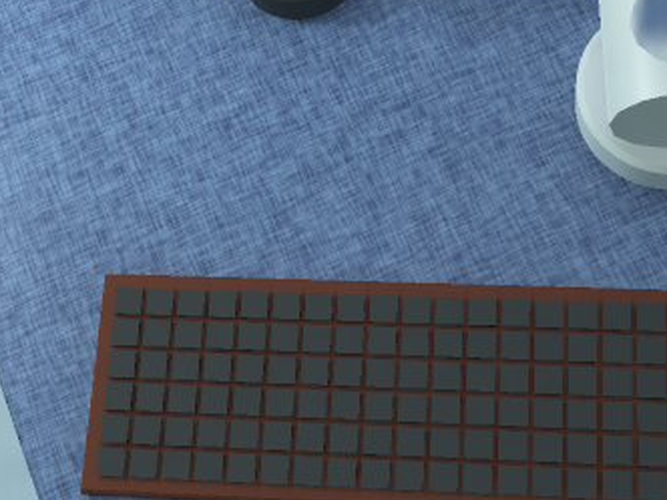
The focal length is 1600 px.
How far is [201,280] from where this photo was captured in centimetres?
95.5

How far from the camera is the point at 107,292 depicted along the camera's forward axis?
3.149ft

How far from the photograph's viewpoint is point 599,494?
89.3cm

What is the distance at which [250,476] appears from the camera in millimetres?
915

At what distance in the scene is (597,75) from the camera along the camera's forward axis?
0.941 meters

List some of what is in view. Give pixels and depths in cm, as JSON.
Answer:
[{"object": "keyboard", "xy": [481, 400], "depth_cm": 91.2}]

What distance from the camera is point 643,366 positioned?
35.84 inches

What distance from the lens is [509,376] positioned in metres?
0.914
